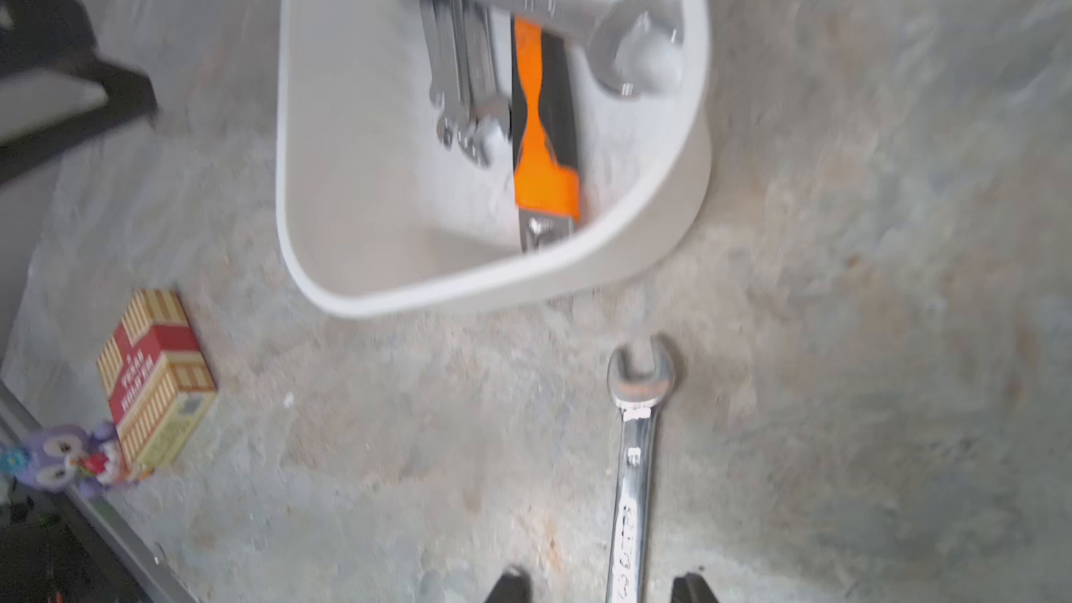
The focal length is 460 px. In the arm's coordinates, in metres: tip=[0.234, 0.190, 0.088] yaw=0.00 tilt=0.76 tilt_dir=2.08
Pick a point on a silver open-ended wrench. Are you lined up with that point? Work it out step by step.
Silver open-ended wrench: pixel (638, 395)
Spot straight below the gripper: (697, 513)
Error right in the picture: about -0.019 m
Error up in the picture: about 0.038 m
Picture right, in the arm's axes = (cos(yaw), sin(yaw)) = (cos(0.00), sin(0.00)) = (1.000, 0.000)
Picture up, in the arm's axes = (-sin(yaw), cos(yaw)) = (0.000, 1.000)
Move = error right * picture right + error up * picture up = -0.019 * (1.000, 0.000) + 0.038 * (0.000, 1.000) = (-0.019, 0.038) m
Target = tip + move = (0.234, 0.190) + (-0.019, 0.038) = (0.215, 0.228) m
Distance to move = sqrt((-0.019)^2 + 0.038^2) = 0.042 m
Lined up (within 0.02 m)? 0.042 >= 0.02, so no
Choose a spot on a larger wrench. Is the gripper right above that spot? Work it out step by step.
Larger wrench: pixel (597, 23)
Spot straight below the gripper: (697, 513)
Error right in the picture: about -0.025 m
Error up in the picture: about 0.168 m
Picture right, in the arm's axes = (cos(yaw), sin(yaw)) = (cos(0.00), sin(0.00)) = (1.000, 0.000)
Picture up, in the arm's axes = (-sin(yaw), cos(yaw)) = (0.000, 1.000)
Move = error right * picture right + error up * picture up = -0.025 * (1.000, 0.000) + 0.168 * (0.000, 1.000) = (-0.025, 0.168) m
Target = tip + move = (0.234, 0.190) + (-0.025, 0.168) = (0.209, 0.358) m
Distance to move = sqrt((-0.025)^2 + 0.168^2) = 0.170 m
Lined up (within 0.02 m)? 0.170 >= 0.02, so no
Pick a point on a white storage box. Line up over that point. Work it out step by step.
White storage box: pixel (445, 208)
Spot straight below the gripper: (697, 513)
Error right in the picture: about -0.120 m
Error up in the picture: about 0.125 m
Picture right, in the arm's axes = (cos(yaw), sin(yaw)) = (cos(0.00), sin(0.00)) = (1.000, 0.000)
Picture up, in the arm's axes = (-sin(yaw), cos(yaw)) = (0.000, 1.000)
Move = error right * picture right + error up * picture up = -0.120 * (1.000, 0.000) + 0.125 * (0.000, 1.000) = (-0.120, 0.125) m
Target = tip + move = (0.234, 0.190) + (-0.120, 0.125) = (0.114, 0.315) m
Distance to move = sqrt((-0.120)^2 + 0.125^2) = 0.173 m
Lined up to begin with (within 0.02 m)? 0.173 >= 0.02, so no
